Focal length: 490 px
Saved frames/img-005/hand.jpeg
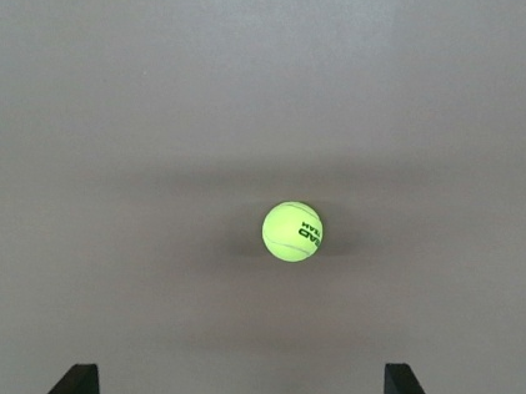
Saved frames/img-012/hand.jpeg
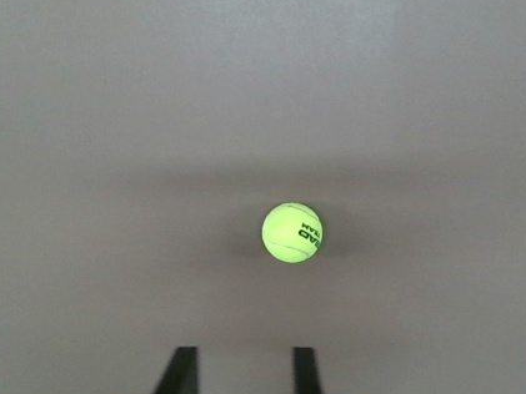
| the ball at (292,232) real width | 61 mm |
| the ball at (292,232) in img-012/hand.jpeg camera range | 473 mm |
